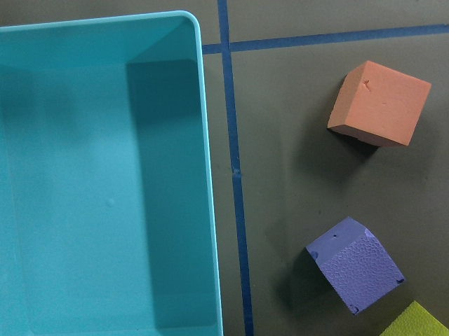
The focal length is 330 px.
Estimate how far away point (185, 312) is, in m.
0.374
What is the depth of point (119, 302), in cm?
37.4
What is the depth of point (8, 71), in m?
0.351
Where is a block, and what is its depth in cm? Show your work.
Location: (379, 104)
Opposite edges: (340, 91), (417, 120)
Size in the image = √((417 − 340)² + (120 − 91)²) = 82 px
Actual size ≈ 7.9 cm
Distance = focal length × actual size ÷ size in the image = 330 × 7.9 ÷ 82 = 31.8 cm
